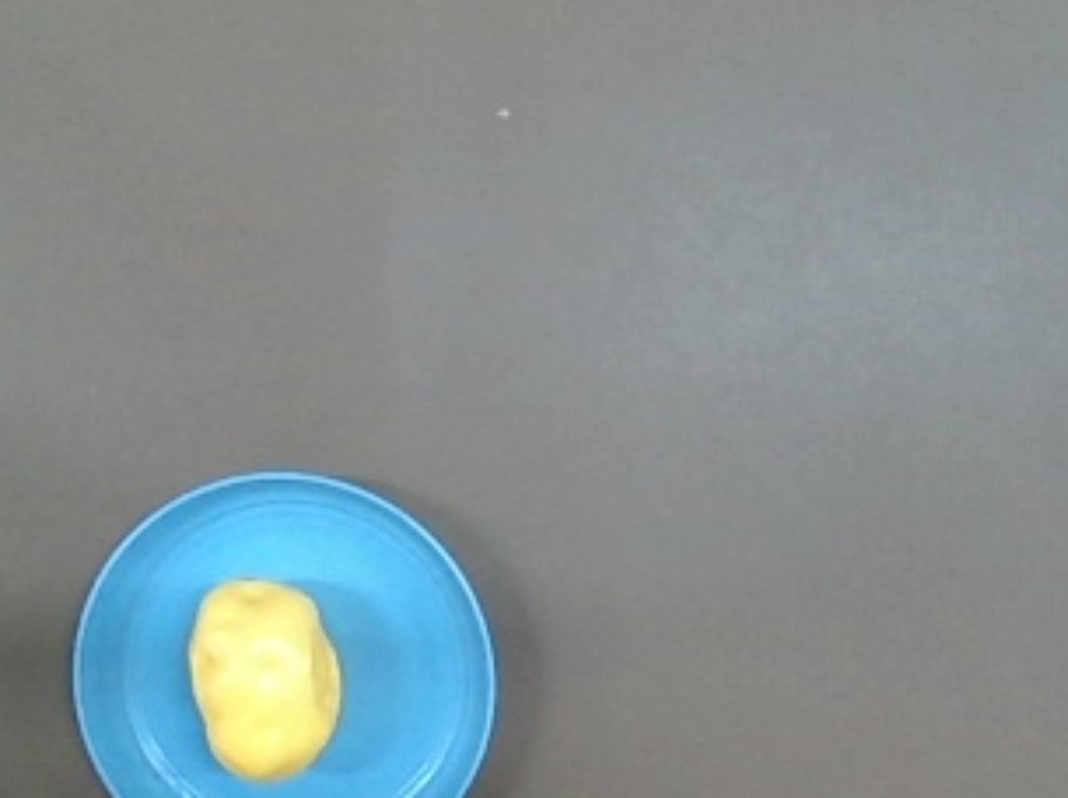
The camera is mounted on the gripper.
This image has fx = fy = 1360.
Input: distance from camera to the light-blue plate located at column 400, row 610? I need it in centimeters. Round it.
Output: 65 cm.
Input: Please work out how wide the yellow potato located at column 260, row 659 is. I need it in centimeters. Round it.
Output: 6 cm
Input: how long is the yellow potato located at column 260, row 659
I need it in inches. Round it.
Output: Around 3 in long.
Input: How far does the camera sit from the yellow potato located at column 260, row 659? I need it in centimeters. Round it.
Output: Around 60 cm.
